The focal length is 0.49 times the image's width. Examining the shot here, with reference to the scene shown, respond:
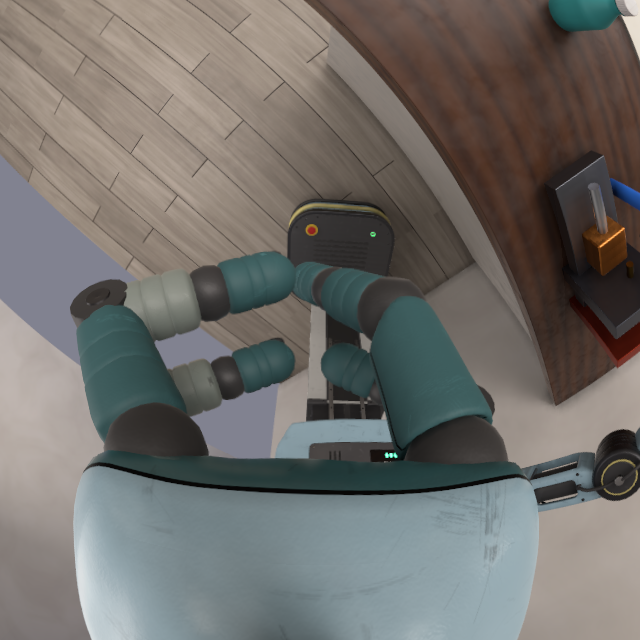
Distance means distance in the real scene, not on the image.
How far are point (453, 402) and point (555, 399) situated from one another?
109.2 centimetres

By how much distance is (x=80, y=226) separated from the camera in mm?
1364

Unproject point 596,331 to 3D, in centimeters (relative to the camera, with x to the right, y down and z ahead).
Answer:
(56.2, 2.3, 46.0)

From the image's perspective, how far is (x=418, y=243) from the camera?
1477 millimetres

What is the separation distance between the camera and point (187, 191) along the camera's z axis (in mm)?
1300

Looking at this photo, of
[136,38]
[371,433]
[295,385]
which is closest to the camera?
[371,433]

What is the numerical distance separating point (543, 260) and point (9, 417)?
297.5 centimetres

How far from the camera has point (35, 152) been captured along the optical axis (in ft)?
3.407

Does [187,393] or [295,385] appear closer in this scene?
[187,393]

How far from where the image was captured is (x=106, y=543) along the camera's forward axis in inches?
0.97

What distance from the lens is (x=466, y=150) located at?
38.3cm

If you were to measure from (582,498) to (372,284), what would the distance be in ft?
1.762

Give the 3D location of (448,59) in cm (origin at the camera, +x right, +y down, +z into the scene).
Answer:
(17.6, -35.7, 29.7)

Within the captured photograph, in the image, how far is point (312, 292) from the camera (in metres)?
0.107

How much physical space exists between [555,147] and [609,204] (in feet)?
0.498

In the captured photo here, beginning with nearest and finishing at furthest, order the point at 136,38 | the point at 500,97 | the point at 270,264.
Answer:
the point at 270,264 < the point at 500,97 < the point at 136,38

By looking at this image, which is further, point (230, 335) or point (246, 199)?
point (230, 335)

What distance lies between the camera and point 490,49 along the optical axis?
0.276 m

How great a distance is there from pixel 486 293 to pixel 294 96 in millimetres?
1238

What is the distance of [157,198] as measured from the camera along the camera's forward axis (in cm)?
131.0

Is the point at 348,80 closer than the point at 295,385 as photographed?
Yes

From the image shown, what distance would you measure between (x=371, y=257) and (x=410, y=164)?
1.544ft

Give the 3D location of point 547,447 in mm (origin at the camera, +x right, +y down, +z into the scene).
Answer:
(742, 416, 771)
